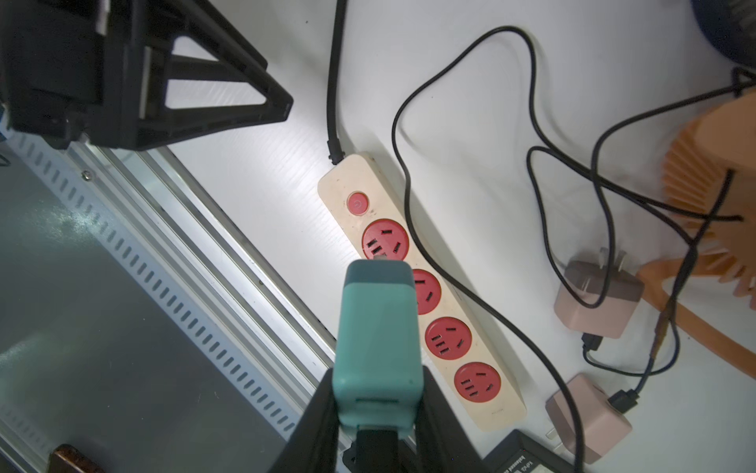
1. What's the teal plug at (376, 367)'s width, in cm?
My estimate is 2.5 cm.
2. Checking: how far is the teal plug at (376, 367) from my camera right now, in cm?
Maybe 7.3 cm.
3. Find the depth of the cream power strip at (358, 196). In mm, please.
Somewhere near 196 mm.
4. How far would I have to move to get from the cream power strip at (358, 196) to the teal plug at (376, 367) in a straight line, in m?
Looks like 0.137 m.
